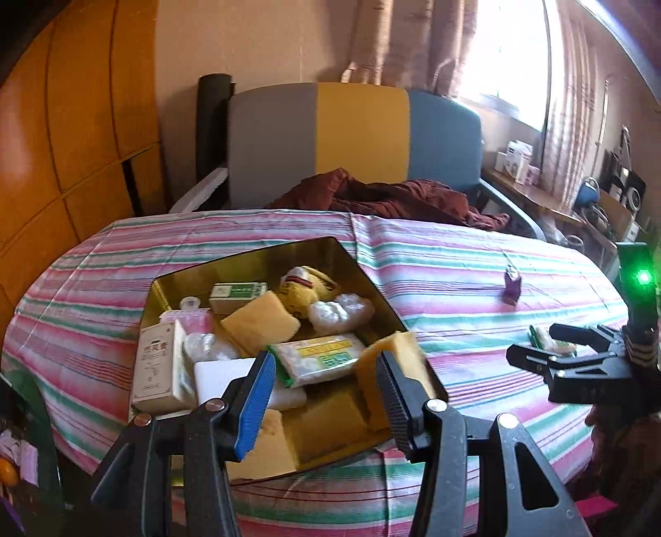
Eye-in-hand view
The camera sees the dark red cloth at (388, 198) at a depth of 63.1 centimetres.
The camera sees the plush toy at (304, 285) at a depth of 29.5 centimetres.
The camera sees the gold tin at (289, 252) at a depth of 35.9 centimetres.
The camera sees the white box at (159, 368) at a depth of 19.5 centimetres.
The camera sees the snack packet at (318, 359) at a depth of 22.8 centimetres.
